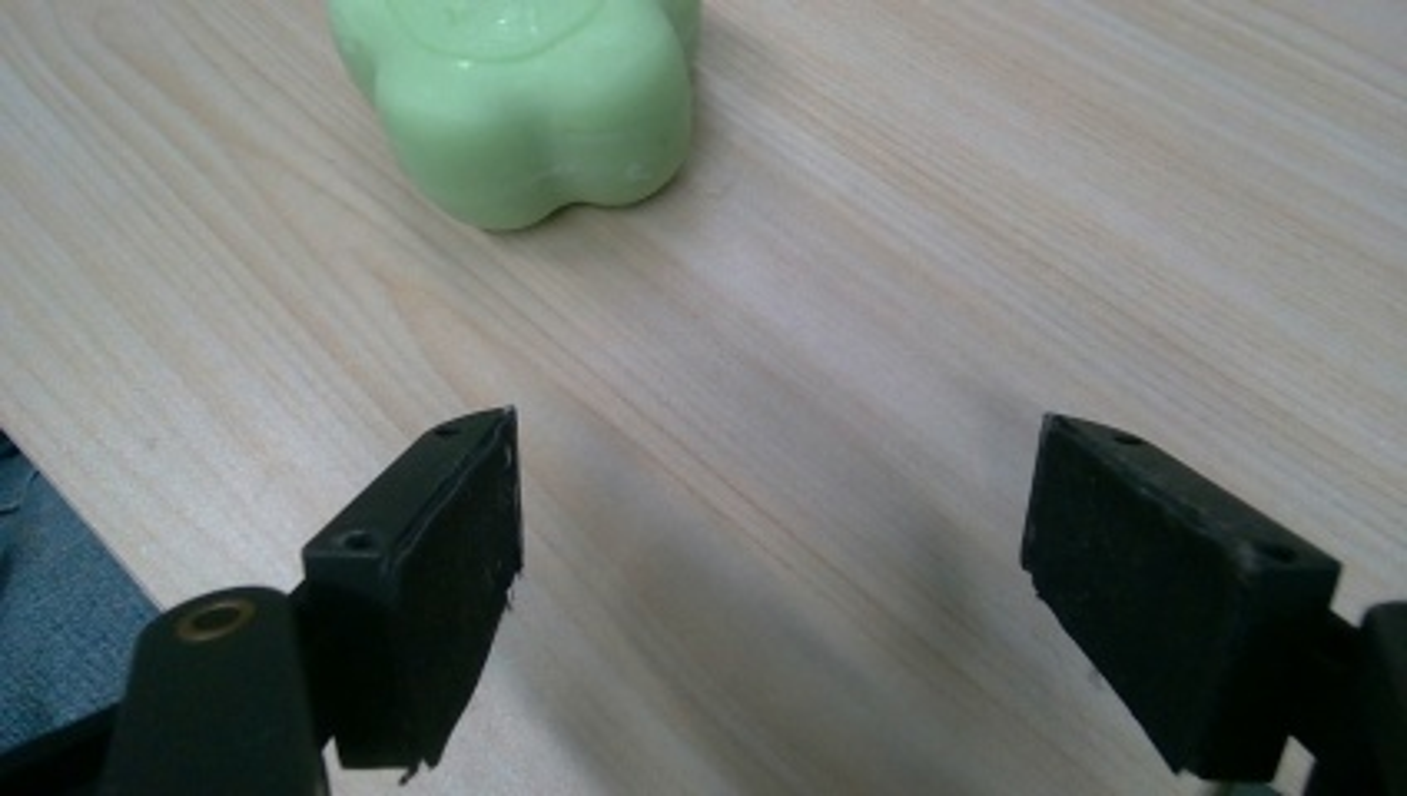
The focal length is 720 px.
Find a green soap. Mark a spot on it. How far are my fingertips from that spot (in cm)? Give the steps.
Where the fingertips would meet: at (759, 439), depth: about 11.2 cm
Green soap: at (529, 94), depth: about 11.2 cm
Forward = object depth - fingertip depth = 11.2 - 11.2 = 0.0 cm
Right of the fingertips: about -3.6 cm
Down from the fingertips: about -5.4 cm
Total distance = sqrt(forward^2 + right^2 + down^2) = sqrt(0.0^2 + (-3.6)^2 + (-5.4)^2) = 6.5 cm
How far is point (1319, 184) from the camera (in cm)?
13.8
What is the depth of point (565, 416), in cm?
13.1
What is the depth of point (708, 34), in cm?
15.6
